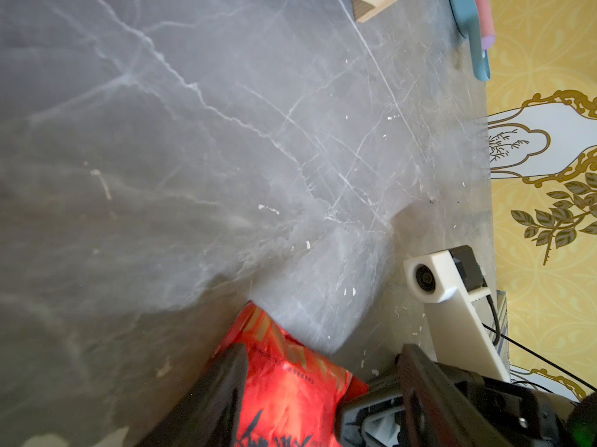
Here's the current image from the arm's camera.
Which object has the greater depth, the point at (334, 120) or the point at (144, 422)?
point at (334, 120)

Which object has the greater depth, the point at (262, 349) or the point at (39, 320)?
point at (262, 349)

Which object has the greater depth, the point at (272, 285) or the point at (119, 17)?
point at (272, 285)

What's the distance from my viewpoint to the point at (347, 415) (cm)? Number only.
13.2

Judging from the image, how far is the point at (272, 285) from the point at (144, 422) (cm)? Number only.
6.3

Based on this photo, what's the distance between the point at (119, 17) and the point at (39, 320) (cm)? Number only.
8.9

